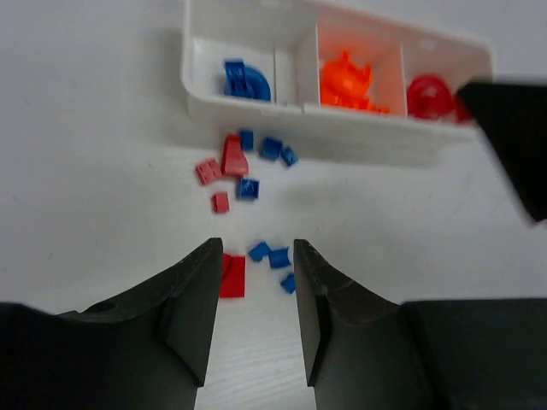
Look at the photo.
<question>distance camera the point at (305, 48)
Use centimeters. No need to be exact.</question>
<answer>The point at (305, 48) sits about 29 cm away.</answer>
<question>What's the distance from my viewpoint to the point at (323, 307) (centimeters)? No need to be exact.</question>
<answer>The depth is 7 cm.</answer>
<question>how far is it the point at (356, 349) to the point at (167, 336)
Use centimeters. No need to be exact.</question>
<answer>That's roughly 4 cm.</answer>
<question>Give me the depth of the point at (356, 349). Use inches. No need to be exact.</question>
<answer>It's roughly 2 in from the lens.</answer>
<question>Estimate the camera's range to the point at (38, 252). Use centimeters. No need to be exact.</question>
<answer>The point at (38, 252) sits about 22 cm away.</answer>
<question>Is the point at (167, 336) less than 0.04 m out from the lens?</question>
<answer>No.</answer>
